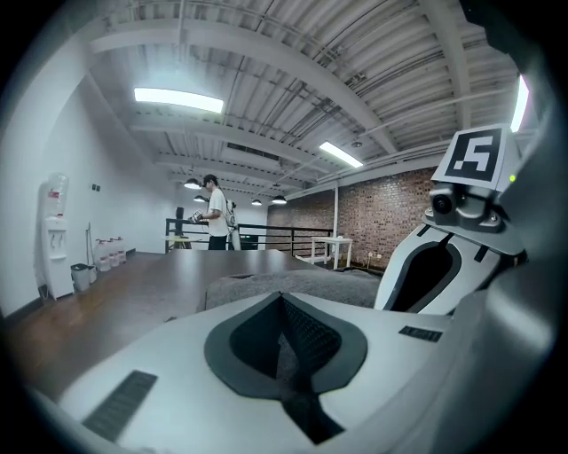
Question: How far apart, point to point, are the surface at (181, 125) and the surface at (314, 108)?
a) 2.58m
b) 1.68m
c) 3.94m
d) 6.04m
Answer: a) 2.58m

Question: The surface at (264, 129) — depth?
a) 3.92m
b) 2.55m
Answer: b) 2.55m

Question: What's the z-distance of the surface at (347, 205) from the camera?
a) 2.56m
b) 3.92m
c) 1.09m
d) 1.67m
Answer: b) 3.92m

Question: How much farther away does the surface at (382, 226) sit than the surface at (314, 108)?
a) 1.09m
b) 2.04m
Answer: a) 1.09m

